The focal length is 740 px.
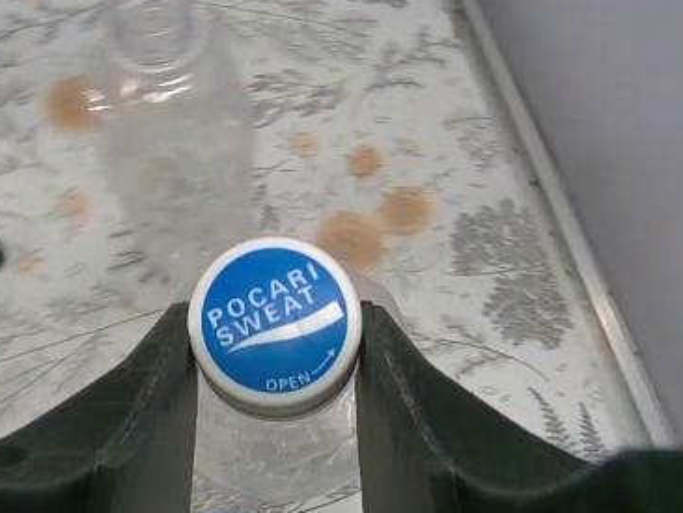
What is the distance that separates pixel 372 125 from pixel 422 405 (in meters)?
0.365

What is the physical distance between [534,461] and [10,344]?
357mm

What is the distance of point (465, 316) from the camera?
41.4cm

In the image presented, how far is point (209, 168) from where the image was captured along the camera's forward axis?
0.278m

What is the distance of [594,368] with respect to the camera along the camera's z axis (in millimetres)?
416

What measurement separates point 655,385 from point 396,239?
0.177 meters

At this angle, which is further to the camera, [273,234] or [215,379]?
[273,234]

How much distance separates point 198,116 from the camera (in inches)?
9.86

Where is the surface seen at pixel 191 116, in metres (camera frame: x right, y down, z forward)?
(-0.052, -0.048, 0.249)

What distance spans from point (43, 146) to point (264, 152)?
5.06 inches

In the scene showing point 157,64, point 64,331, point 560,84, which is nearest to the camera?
point 157,64

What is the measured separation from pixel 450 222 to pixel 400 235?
31 mm

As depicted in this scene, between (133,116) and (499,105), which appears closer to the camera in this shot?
(133,116)

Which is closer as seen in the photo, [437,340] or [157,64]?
[157,64]

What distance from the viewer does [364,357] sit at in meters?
0.126

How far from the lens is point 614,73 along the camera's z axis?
1.350ft

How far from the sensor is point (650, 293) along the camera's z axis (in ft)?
1.420

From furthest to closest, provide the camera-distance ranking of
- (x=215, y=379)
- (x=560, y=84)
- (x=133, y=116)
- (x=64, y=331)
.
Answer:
1. (x=560, y=84)
2. (x=64, y=331)
3. (x=133, y=116)
4. (x=215, y=379)

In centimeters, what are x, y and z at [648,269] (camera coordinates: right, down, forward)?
(17.4, 0.7, 42.9)

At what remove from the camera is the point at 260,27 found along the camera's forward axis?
0.460m

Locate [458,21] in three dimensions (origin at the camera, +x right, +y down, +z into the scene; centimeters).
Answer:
(7.7, -15.5, 48.4)

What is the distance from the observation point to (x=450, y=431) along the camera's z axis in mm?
86

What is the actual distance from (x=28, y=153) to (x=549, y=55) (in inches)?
12.75
